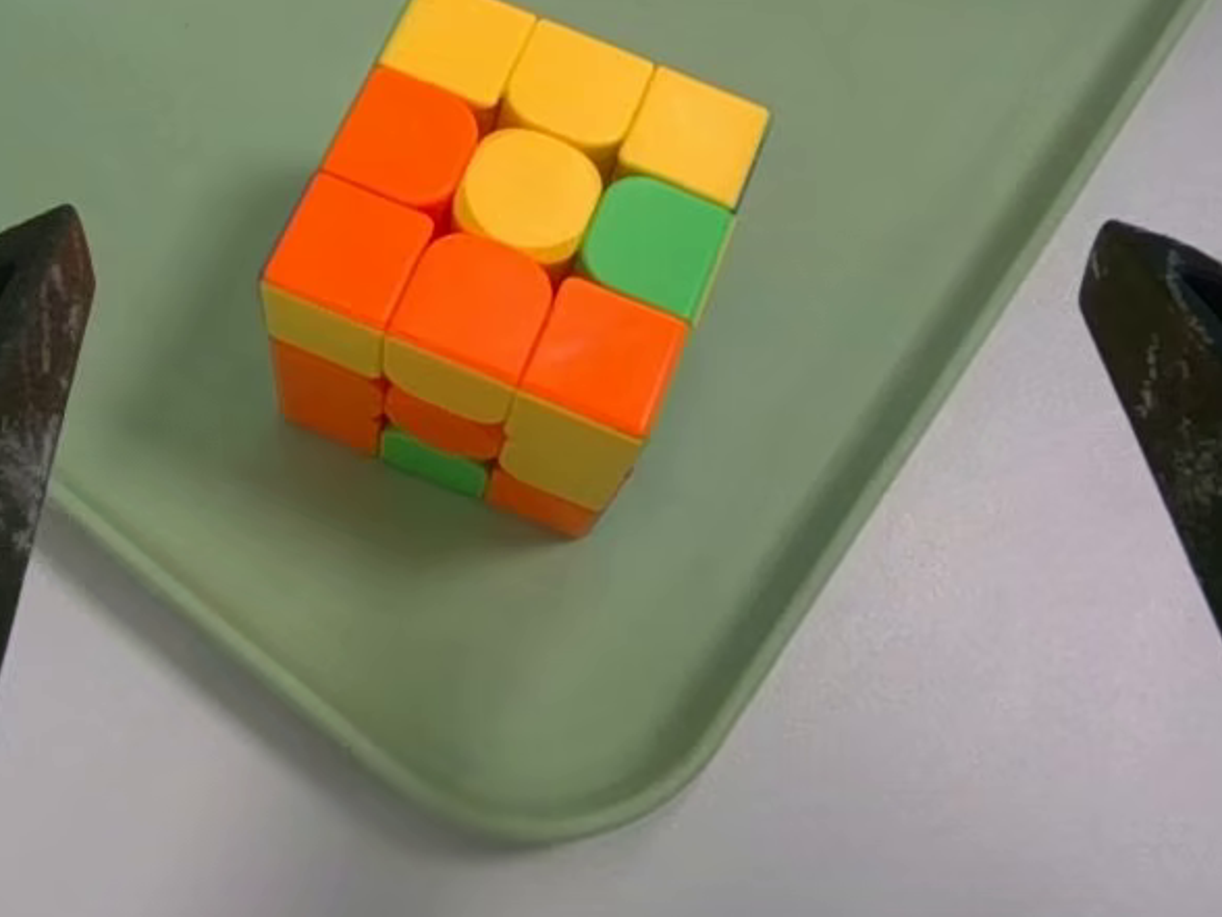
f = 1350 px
What distance separates the puzzle cube from the camera, in inches? Round it. Answer in a sentence.

The depth is 7 in.

Width of the puzzle cube please. (in inches) Round it. Tell me briefly.

2 in

